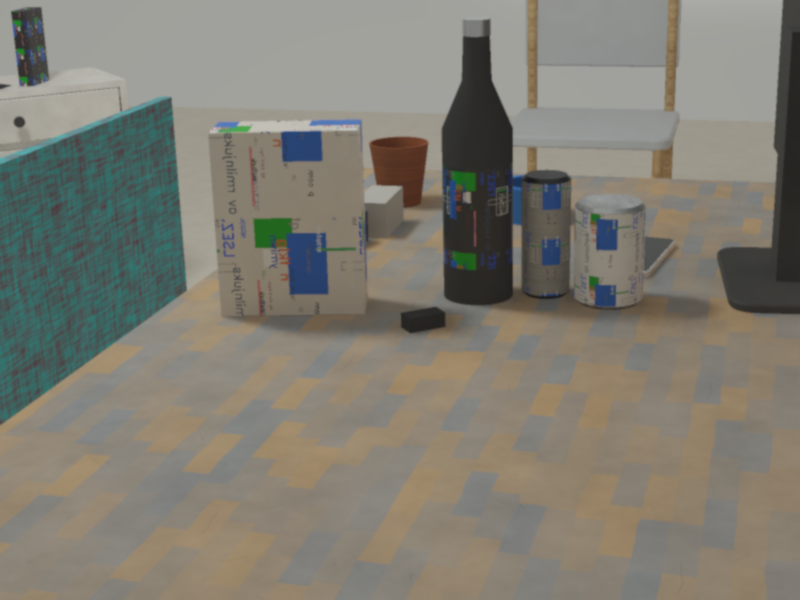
distance camera to the spot at pixel (644, 174):
16 ft.
the bottle at pixel (477, 180) depth estimate:
5 ft.
the can at pixel (546, 234) camera depth:
5 ft.
